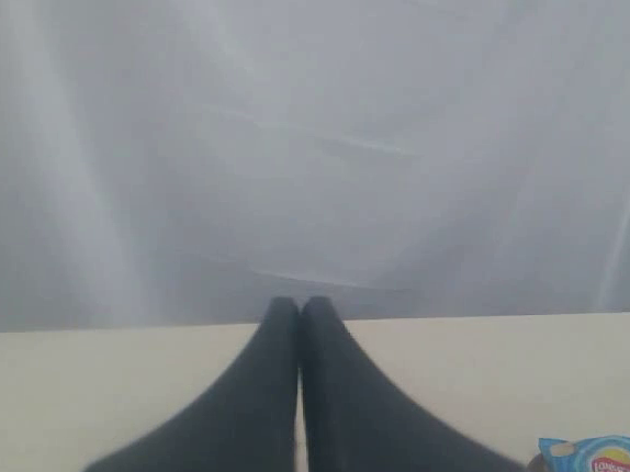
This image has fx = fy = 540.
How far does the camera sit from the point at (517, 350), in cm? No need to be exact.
The point at (517, 350) sits about 76 cm away.
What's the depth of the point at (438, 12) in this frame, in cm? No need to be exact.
78 cm, roughly.
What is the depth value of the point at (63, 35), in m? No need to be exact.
I'd estimate 0.68 m.
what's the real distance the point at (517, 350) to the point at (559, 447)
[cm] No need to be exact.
Just about 25 cm.
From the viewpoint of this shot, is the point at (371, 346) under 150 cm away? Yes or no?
Yes.
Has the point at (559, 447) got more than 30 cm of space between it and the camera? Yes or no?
Yes.
